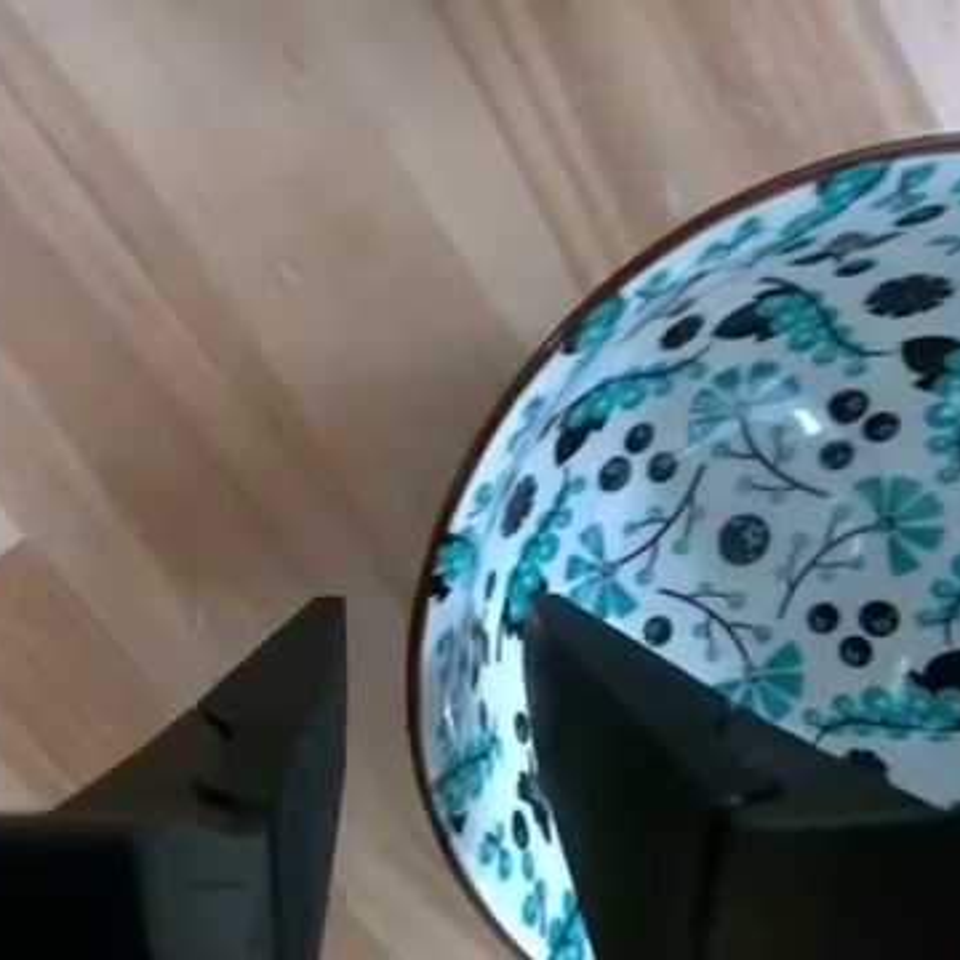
Distance from the claw tips to the patterned bowl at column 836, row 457 is estimated at 3.0 inches.
